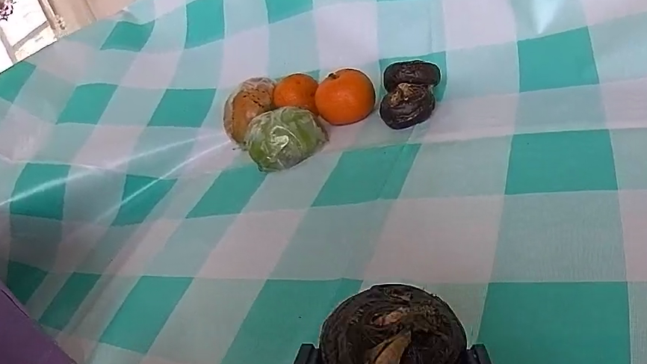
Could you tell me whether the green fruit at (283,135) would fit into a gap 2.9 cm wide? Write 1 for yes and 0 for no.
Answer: 0
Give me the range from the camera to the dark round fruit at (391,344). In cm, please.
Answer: 11.1 cm
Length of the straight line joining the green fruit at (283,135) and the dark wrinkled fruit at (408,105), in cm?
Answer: 8.9 cm
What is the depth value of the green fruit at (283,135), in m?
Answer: 0.310 m
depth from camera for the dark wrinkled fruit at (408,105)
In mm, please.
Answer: 296 mm
